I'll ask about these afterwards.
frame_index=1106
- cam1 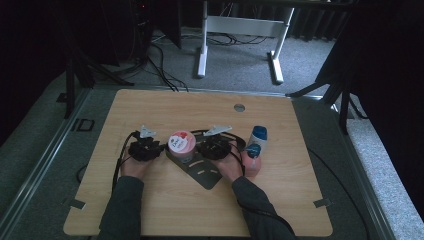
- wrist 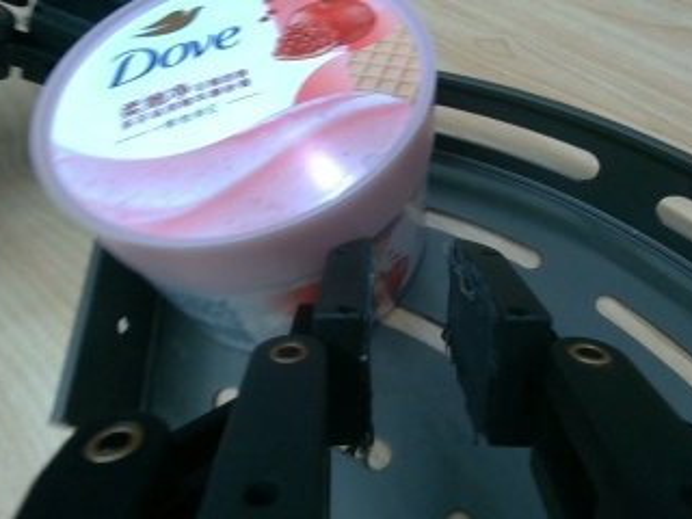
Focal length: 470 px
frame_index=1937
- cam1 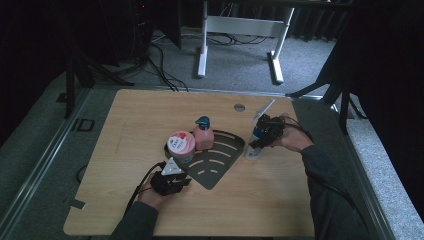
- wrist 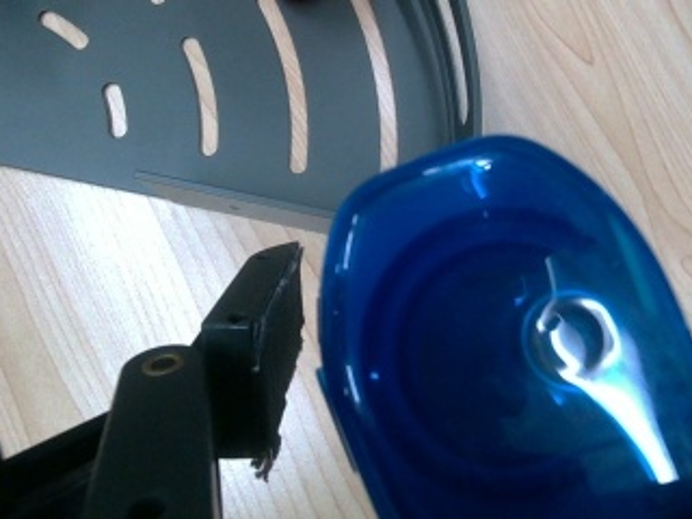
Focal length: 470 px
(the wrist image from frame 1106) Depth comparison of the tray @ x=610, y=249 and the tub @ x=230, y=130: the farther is the tray.
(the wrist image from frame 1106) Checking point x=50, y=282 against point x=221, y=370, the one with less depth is point x=221, y=370.
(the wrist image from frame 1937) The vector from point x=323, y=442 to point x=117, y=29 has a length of 21 cm.
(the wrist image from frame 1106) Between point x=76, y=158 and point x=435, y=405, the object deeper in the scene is point x=435, y=405.
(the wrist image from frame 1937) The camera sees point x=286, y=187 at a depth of 21 cm.
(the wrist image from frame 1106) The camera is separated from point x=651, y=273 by 15 cm.
